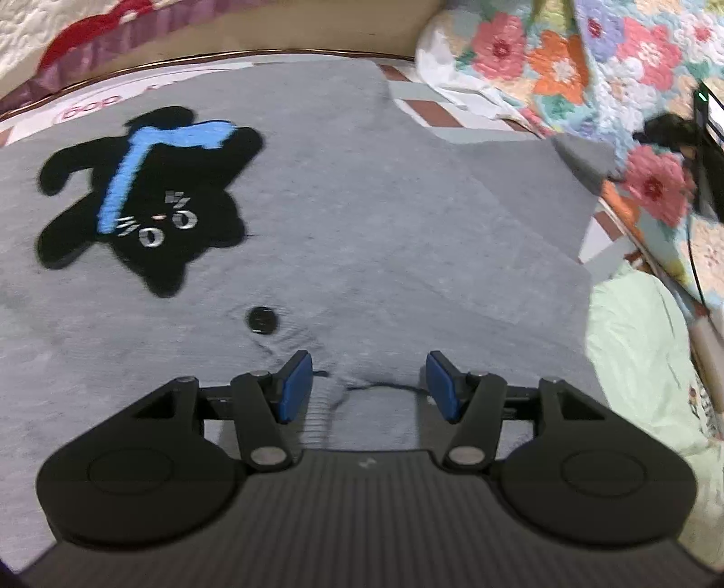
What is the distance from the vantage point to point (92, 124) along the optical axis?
0.21 m

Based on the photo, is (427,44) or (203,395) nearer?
(203,395)

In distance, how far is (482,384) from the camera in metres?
0.09

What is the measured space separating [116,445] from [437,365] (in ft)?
0.36

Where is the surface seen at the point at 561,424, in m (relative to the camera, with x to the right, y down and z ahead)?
(0.047, 0.034, 0.064)

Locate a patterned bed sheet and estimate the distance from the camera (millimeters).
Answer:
(435, 111), 409 millimeters

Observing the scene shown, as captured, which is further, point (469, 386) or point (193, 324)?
point (193, 324)

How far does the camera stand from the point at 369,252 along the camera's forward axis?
21.0 cm

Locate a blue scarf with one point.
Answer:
(129, 173)

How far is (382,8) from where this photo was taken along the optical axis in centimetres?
44.7

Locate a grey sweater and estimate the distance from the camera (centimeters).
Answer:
[362,226], 22.0 centimeters

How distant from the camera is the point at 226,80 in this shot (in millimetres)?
290

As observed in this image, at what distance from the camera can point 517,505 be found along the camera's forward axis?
44mm

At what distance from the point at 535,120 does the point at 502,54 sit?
0.522ft

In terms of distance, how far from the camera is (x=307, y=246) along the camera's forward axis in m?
0.20

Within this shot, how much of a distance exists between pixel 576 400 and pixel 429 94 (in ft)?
1.61

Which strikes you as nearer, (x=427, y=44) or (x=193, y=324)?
(x=193, y=324)

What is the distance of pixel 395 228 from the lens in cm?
22.8

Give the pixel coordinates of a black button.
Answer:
(263, 320)

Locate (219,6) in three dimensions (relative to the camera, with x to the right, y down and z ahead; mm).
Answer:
(-208, -398, 335)

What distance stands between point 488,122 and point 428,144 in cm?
21.2
